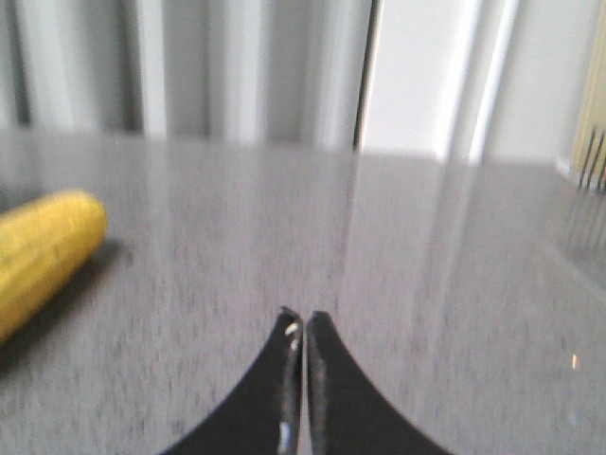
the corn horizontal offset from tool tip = Left: 15cm
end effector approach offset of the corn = 15cm
